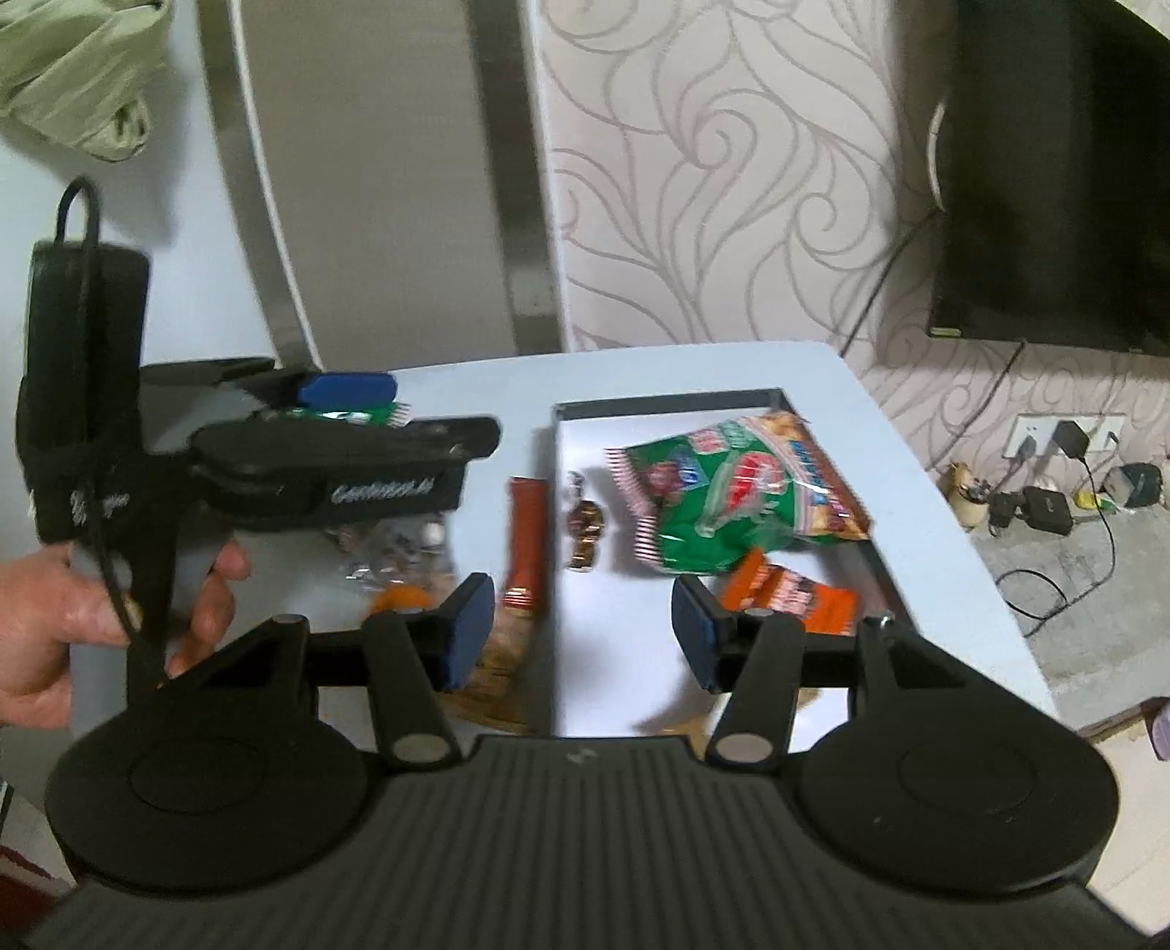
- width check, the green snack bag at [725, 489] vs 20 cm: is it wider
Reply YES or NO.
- NO
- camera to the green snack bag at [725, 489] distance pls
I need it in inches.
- Close to 10.9 in.
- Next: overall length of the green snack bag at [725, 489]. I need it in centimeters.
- close to 11.8 cm
